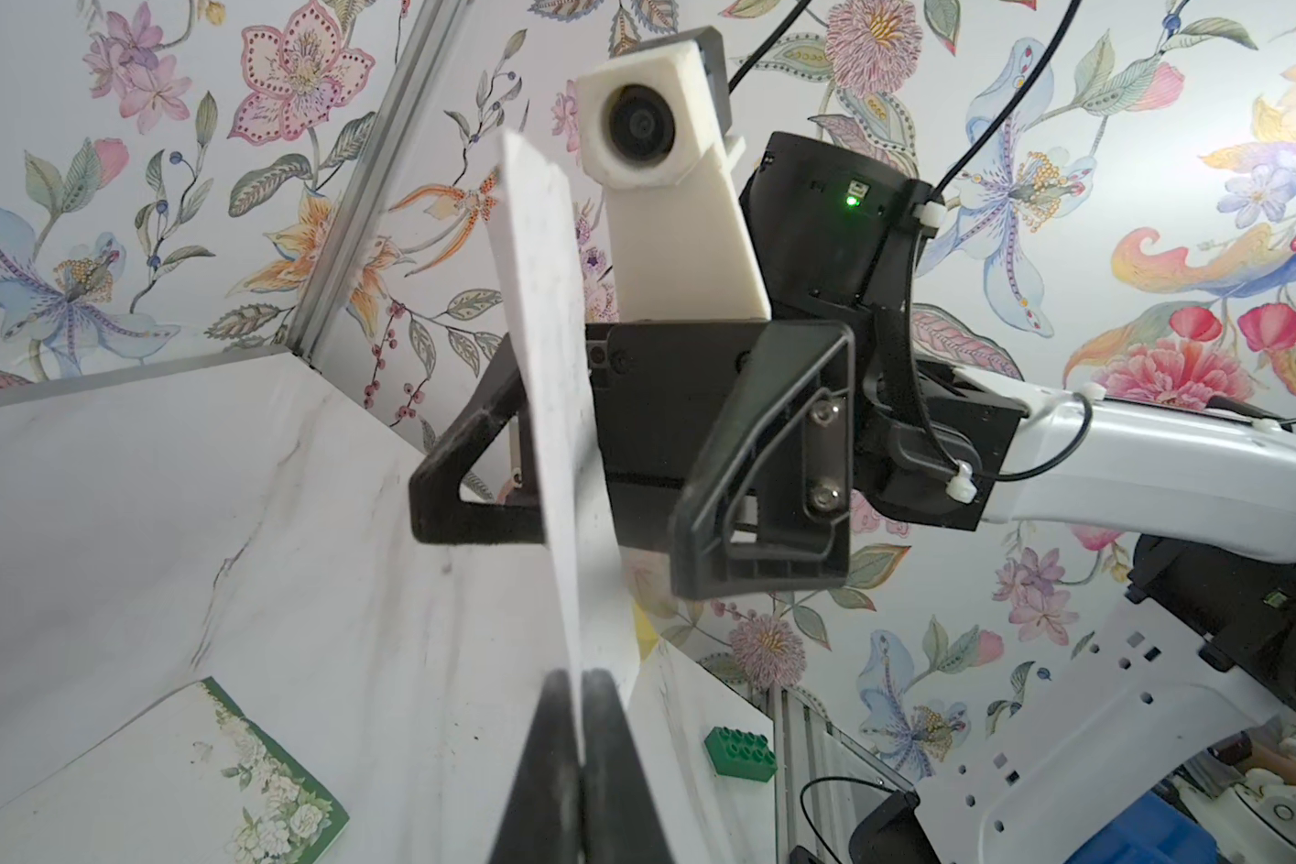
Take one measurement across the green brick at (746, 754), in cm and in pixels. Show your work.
Real size ≈ 6.8 cm
Edges: (706, 748), (775, 759)
Size in the image = √((775 - 706)² + (759 - 748)²) = 70 px
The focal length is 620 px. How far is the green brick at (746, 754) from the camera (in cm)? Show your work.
Distance = focal length · real size / size in the image = 620 · 6.8 / 70 = 60.2 cm
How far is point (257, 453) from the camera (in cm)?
59.7
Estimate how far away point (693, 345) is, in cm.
17.2
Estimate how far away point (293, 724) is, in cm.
40.2
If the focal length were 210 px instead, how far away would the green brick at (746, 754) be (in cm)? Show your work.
Distance = focal length · real size / size in the image = 210 · 6.8 / 70 = 20.4 cm
